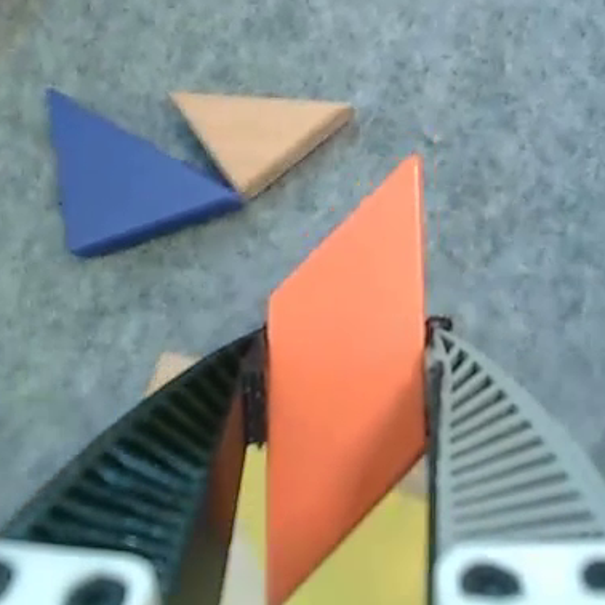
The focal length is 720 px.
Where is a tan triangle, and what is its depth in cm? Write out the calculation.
Pixel: (260, 133)
Edges: (256, 193), (262, 96)
Size in the image = sqrt((262 - 256)^2 + (193 - 96)^2) = 97 px
Physical size ≈ 2.4 cm
Distance from the camera = focal length * physical size / size in the image = 720 * 2.4 / 97 = 17.8 cm
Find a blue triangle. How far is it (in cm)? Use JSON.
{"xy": [127, 183], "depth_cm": 18.2}
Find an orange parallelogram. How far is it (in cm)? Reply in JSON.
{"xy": [351, 365], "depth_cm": 12.2}
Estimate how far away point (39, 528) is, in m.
0.081
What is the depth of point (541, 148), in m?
0.165
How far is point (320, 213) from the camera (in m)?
0.177
